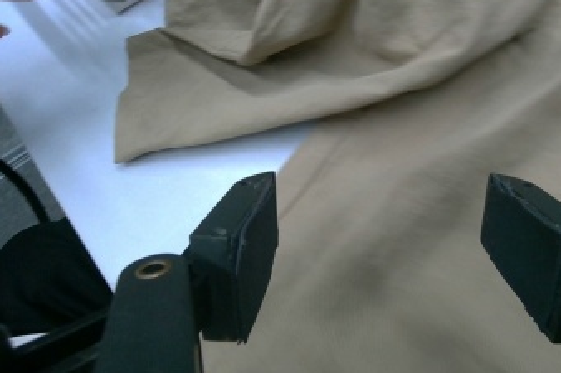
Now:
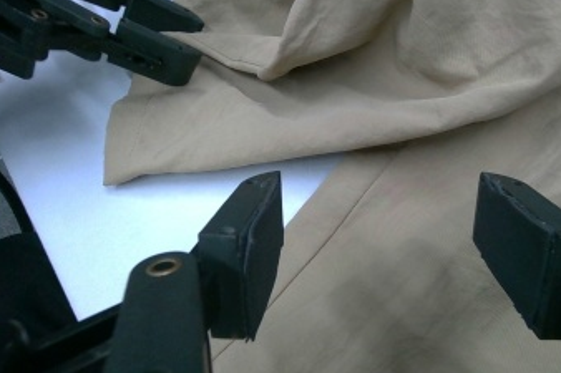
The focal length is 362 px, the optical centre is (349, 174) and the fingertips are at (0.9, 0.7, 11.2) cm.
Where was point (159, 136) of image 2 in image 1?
[159, 118]
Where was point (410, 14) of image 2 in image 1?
[359, 4]
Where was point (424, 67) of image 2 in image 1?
[374, 47]
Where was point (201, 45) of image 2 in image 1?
[191, 39]
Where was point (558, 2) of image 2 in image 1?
out of view
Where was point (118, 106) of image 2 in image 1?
[123, 96]
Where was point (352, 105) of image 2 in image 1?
[318, 83]
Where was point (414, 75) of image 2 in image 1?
[368, 55]
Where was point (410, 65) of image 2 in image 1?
[365, 48]
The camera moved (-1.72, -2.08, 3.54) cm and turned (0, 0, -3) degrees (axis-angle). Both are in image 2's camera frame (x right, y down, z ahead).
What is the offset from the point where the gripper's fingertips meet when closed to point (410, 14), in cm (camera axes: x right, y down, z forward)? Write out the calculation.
Match in image 1: (359, 4)
Lens distortion: small
Without the rotation = (359, 4) rotated by (0, 0, 3) degrees = (368, 5)
Shift in x = 368 - 410 = -42 px
Pixels from centre = 368 - 349 = 19 px
Depth = (focal length * move right - pixels from centre * move ahead) / shift = (362 * (-1.72) - 19 * 3.54) / (-42) = (-622.64 - 67.26) / (-42) = -689.9 / (-42) = 16.4 cm
Right of the camera = (x - centre x) * depth / focal length = (410 - 349) * 16.4 / 362 = 2.8 cm
Down from the camera = (y - centre y) * depth / focal length = (14 - 174) * 16.4 / 362 = -7.2 cm
Offset = (right, down, depth) - fingertips = (2.8, -7.2, 16.4) - (0.9, 0.7, 11.2) = (1.9, -7.9, 5.2) cm
Would closing now pinch that exact spot? no
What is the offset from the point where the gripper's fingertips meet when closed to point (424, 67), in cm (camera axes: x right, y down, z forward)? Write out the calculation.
Match in image 1: (374, 47)
Lens distortion: small
Without the rotation = (374, 47) rotated by (0, 0, 3) degrees = (381, 48)
Shift in x = 381 - 424 = -43 px
Pixels from centre = 381 - 349 = 32 px
Depth = (focal length * move right - pixels from centre * move ahead) / shift = (362 * (-1.72) - 32 * 3.54) / (-43) = (-622.64 - 113.28) / (-43) = -735.92 / (-43) = 17.1 cm
Right of the camera = (x - centre x) * depth / focal length = (424 - 349) * 17.1 / 362 = 3.5 cm
Down from the camera = (y - centre y) * depth / focal length = (67 - 174) * 17.1 / 362 = -5.1 cm
Offset = (right, down, depth) - fingertips = (3.5, -5.1, 17.1) - (0.9, 0.7, 11.2) = (2.6, -5.8, 5.9) cm
Would closing now pinch that exact spot? no
